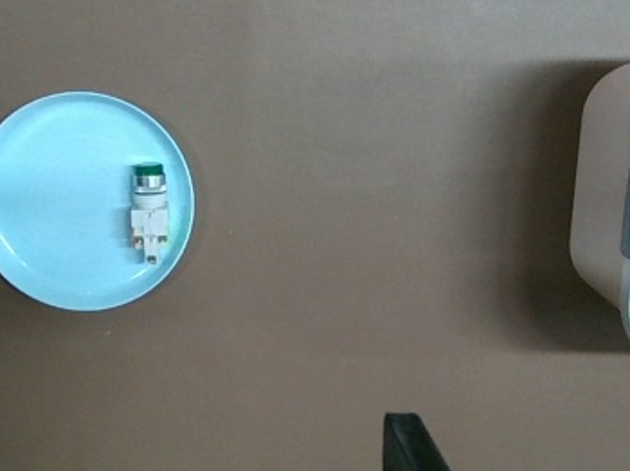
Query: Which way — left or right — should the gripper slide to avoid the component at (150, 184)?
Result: right
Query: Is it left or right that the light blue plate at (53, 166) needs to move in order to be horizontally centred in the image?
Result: right
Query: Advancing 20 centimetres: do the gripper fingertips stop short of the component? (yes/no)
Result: yes
